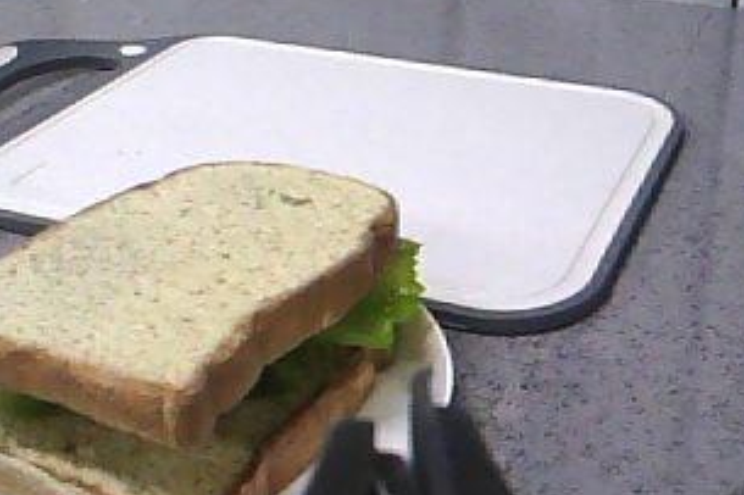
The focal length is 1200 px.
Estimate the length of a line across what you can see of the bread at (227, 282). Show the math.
Actual size ≈ 13.5 cm
Opposite edges: (16, 389), (393, 200)
Apparent size = √((393 − 16)² + (389 − 200)²) = 422 px
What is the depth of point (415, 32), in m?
0.758
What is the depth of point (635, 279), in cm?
48.7
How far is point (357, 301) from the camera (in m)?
0.374
